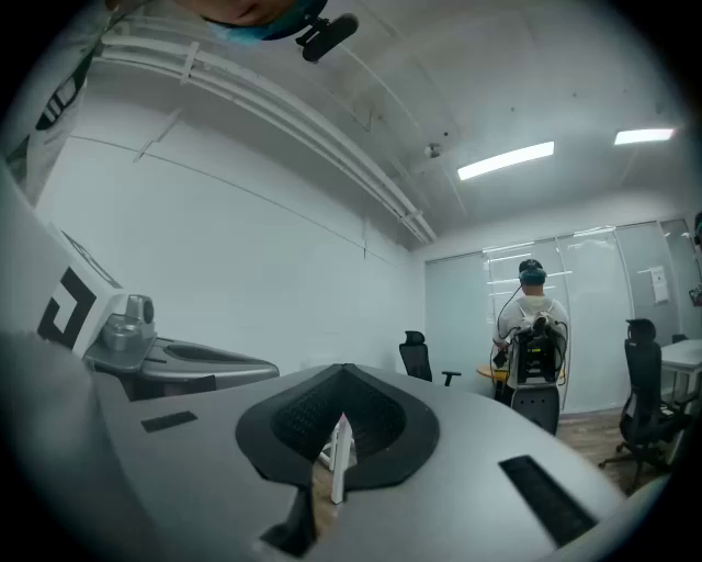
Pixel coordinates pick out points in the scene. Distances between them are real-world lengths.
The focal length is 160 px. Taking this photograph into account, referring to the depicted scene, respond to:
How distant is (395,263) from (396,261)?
5.7 centimetres

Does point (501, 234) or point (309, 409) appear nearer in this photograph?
point (309, 409)

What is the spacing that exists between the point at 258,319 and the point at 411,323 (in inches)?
94.57

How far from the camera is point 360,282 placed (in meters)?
1.885

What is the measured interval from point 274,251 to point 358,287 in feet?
3.193

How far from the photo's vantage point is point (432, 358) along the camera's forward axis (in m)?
2.356

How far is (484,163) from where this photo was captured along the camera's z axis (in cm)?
121.8

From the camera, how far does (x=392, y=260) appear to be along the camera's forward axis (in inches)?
93.90

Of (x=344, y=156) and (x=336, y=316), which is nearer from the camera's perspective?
(x=344, y=156)

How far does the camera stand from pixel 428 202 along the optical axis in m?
2.404

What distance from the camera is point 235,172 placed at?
1.002 m

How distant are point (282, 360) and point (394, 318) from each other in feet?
5.362

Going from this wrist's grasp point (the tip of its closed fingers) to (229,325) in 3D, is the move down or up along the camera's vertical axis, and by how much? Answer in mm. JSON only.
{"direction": "down", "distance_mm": 247}

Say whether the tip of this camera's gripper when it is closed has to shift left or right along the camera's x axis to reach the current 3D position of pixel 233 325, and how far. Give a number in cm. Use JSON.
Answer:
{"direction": "left", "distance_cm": 79.1}

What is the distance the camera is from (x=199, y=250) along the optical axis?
85.1 centimetres

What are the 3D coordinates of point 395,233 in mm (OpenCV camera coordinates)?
(720, -763, 2531)

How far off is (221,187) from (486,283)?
318.2 cm

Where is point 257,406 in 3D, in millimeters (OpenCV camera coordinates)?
(-38, 51, 53)

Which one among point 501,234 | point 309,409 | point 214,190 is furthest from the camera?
point 501,234

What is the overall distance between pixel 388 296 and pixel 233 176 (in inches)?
85.51

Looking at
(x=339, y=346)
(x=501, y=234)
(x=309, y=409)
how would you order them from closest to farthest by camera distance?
1. (x=309, y=409)
2. (x=339, y=346)
3. (x=501, y=234)

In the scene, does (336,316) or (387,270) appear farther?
(387,270)

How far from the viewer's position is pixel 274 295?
1.210 metres

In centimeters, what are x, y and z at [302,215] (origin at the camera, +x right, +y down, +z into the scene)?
(-43.6, -59.6, 141.9)

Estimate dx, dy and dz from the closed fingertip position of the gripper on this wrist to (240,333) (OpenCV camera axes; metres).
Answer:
(-0.755, 0.309, 0.900)

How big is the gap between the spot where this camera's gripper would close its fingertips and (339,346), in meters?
1.617

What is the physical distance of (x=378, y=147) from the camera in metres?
1.632
